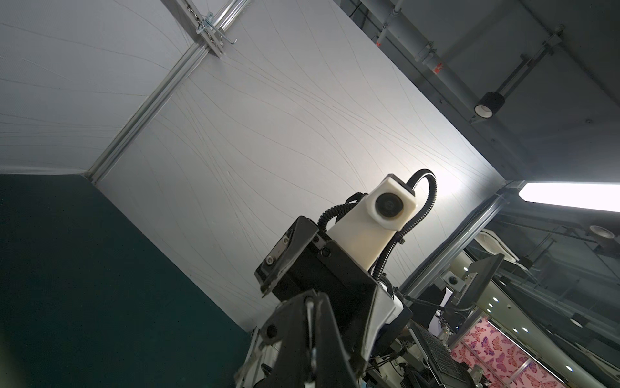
Could you check if pixel (178, 351) is closer to the camera than 100 cm? Answer yes or no.
Yes
What's the extra depth of pixel (214, 291) beyond pixel (303, 226)?
56.6 cm
Based on this photo, what's the distance between pixel (303, 226) and pixel (76, 244)?
63.3 cm
I'd like to know which is nearer the camera: pixel (76, 244) or pixel (262, 105).
Pixel (76, 244)
please estimate depth for pixel (364, 325)
14.5 cm
